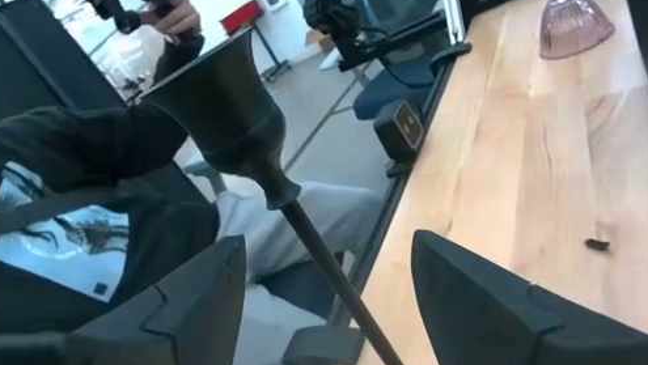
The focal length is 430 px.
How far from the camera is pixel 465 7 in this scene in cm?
74.8

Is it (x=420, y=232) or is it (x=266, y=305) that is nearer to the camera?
(x=420, y=232)

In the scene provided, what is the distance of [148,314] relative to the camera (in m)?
0.062

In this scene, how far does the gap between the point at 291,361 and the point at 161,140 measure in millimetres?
555

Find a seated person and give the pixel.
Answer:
[49, 187]

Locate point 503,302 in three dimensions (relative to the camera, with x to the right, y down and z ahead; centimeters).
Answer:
(2.9, 1.9, 7.1)

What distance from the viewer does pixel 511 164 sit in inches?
13.45

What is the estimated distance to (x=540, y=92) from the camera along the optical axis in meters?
0.402

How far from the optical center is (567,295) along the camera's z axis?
0.236 meters

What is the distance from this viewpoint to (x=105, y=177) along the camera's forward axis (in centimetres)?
68.9

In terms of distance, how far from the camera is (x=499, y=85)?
1.481 feet

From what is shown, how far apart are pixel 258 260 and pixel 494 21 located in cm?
56.3

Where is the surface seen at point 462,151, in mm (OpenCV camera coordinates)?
(122, -28, 389)

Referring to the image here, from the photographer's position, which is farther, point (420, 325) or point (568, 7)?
point (568, 7)

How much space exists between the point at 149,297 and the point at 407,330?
0.227 meters

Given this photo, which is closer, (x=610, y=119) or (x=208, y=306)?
(x=208, y=306)

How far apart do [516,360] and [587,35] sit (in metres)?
0.456

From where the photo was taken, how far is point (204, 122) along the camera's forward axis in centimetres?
8.2
